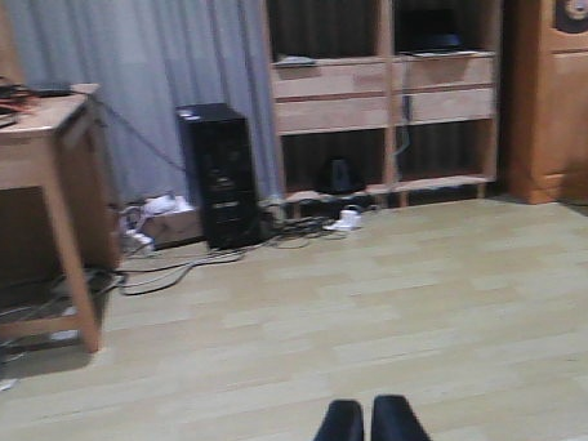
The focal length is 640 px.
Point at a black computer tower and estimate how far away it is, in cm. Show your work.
Pixel: (214, 129)
Opposite edges: (209, 104), (231, 247)
Size in pixels = √((231 - 209)² + (247 - 104)²) = 145 px
Real size ≈ 66.9 cm
Depth = focal length · real size / size in pixels = 640 · 66.9 / 145 = 295.3 cm
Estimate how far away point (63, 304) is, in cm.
239.2
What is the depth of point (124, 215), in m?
2.96
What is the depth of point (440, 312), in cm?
226.0
